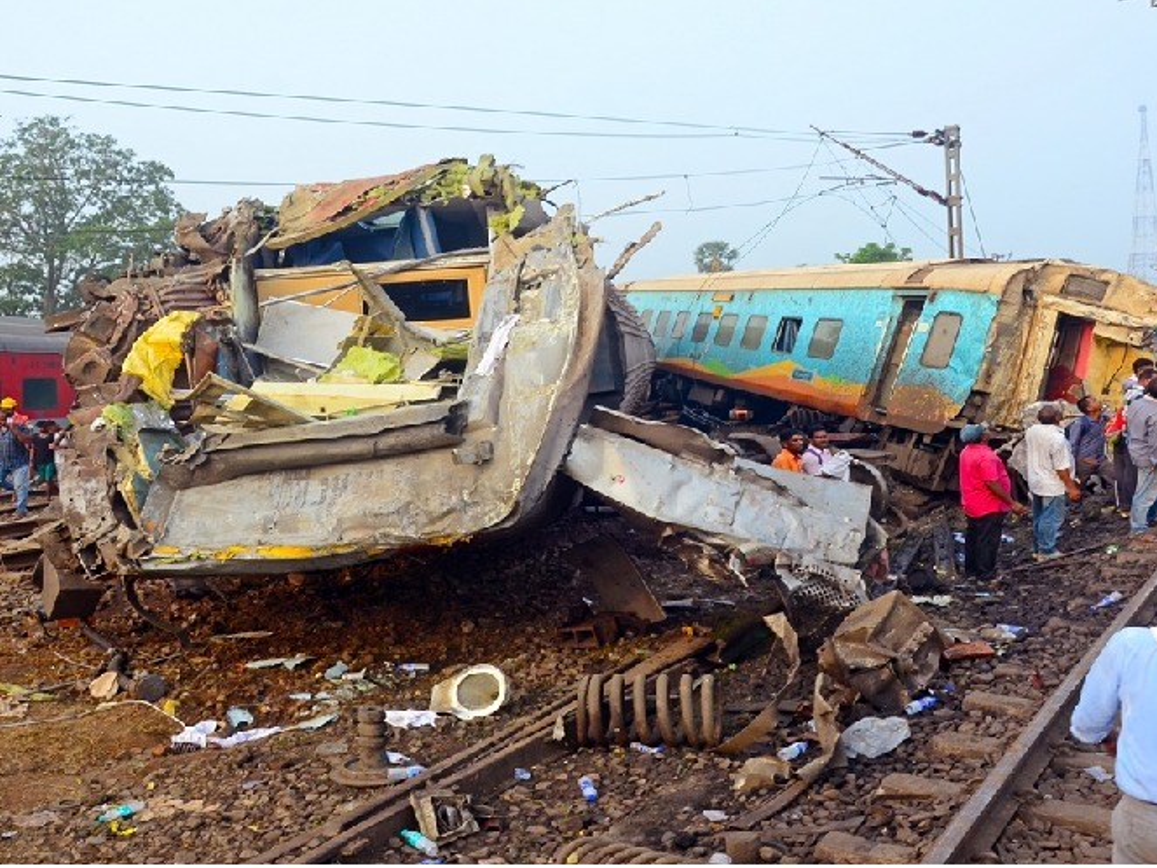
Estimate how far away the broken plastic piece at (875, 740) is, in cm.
572.1
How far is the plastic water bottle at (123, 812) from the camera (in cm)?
538.3
